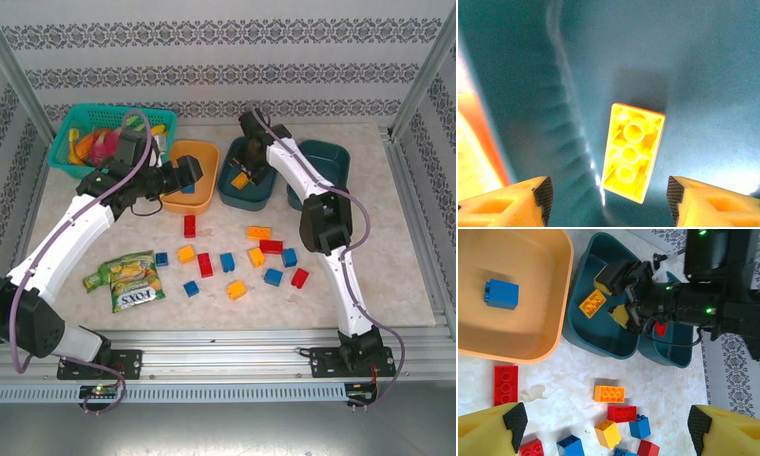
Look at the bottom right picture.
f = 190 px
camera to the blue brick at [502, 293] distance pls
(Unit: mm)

Around 271 mm.

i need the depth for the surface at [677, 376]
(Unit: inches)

About 22.3 in.

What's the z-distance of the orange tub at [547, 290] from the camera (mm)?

348 mm or so.

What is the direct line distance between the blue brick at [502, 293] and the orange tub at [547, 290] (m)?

Straight line: 0.091 m.

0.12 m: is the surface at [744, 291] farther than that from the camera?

yes

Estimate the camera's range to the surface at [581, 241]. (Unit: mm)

Maybe 422 mm.

